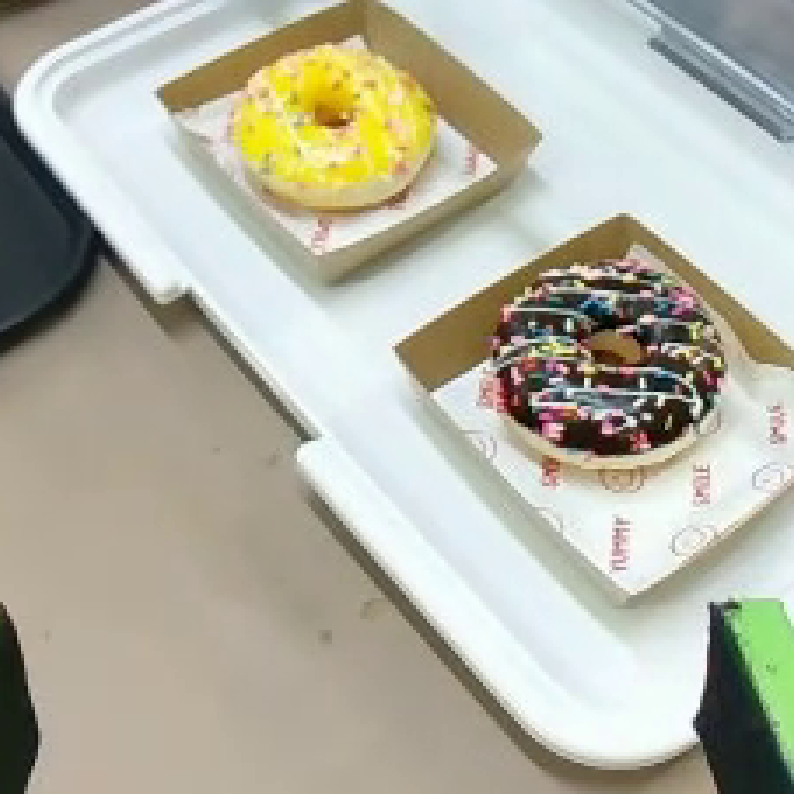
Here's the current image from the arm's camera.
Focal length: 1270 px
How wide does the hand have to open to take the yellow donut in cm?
9.1
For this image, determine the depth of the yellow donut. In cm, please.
59.5
